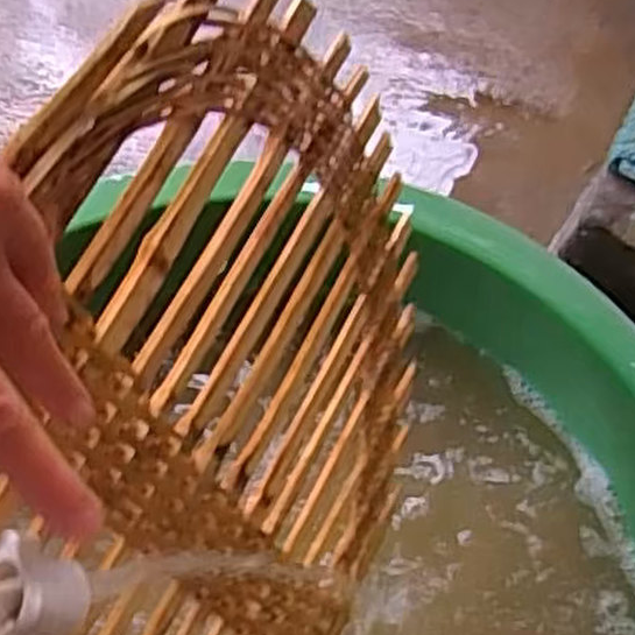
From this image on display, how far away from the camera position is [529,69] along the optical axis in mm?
1038

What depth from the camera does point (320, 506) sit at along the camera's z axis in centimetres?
60.2

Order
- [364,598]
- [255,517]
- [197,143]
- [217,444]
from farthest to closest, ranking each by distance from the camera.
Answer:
[364,598]
[255,517]
[217,444]
[197,143]

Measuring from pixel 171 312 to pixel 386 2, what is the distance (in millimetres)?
754

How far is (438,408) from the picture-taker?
2.563 feet

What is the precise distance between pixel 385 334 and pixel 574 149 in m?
0.475

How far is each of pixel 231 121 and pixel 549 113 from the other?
0.686 m

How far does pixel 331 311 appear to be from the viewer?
55.5 cm

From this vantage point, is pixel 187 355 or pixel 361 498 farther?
pixel 361 498

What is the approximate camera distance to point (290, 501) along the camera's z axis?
0.564 m

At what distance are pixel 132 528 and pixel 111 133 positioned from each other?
0.619ft

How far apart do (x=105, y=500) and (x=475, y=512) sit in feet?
1.378

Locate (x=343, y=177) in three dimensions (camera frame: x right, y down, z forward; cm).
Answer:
(1.4, -7.6, 52.3)

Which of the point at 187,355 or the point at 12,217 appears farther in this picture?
the point at 187,355

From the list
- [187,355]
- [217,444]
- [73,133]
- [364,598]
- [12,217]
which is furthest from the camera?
[364,598]

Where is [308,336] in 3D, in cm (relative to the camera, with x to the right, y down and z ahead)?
(-0.5, 1.2, 53.8)

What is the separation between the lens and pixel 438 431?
774mm

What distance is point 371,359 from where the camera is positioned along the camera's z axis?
617 mm

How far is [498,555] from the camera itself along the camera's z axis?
0.733 metres

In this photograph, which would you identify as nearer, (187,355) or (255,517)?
(187,355)

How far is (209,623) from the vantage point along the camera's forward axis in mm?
509

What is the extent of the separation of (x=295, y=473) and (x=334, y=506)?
0.067 meters

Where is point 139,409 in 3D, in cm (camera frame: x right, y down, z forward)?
(-7.9, 4.1, 40.3)
